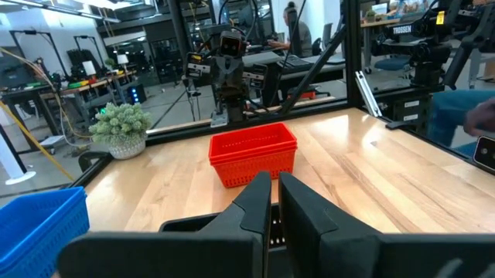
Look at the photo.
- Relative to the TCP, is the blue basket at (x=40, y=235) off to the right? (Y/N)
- N.
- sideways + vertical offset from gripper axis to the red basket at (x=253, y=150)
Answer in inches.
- It's 0.2 inches left and 4.1 inches down in the gripper's frame.
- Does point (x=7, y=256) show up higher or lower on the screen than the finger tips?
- In the photo, point (x=7, y=256) appears lower than the finger tips.
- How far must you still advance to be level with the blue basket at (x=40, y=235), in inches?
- 5.6 inches ahead.
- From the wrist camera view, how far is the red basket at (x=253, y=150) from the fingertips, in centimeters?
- approx 31.5 centimeters
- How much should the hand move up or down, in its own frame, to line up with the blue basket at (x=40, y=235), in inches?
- You'd move 6.0 inches down.
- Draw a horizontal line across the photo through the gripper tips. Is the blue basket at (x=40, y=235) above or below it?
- In the photo, the blue basket at (x=40, y=235) is below the gripper tips.
